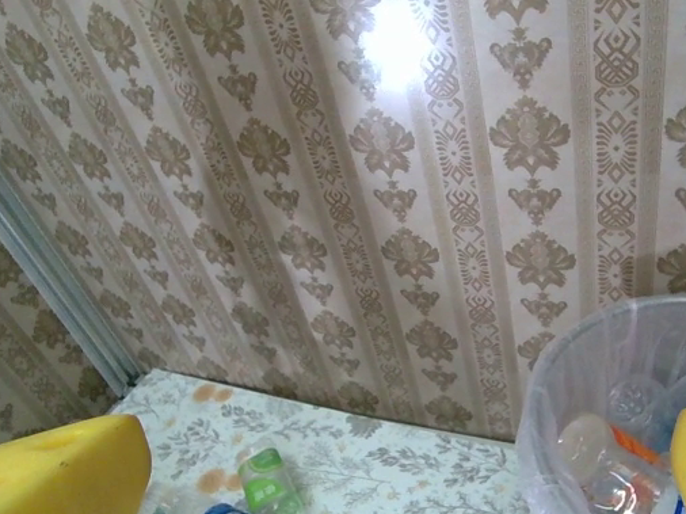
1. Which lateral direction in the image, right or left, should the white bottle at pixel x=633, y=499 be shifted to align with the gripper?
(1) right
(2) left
(2)
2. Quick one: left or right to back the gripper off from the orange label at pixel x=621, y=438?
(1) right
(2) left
(2)
